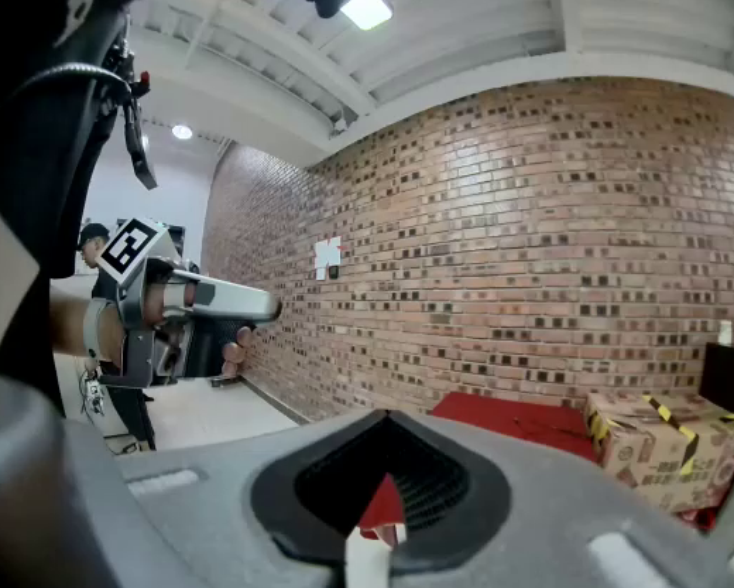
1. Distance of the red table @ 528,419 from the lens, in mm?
616 millimeters.
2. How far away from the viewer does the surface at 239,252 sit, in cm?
303.5 centimeters.
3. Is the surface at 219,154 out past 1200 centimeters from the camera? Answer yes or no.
No.
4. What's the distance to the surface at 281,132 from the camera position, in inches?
57.7 inches.
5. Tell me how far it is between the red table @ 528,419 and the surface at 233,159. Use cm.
615.4 centimeters.
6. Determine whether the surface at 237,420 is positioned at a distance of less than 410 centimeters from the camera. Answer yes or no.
Yes.
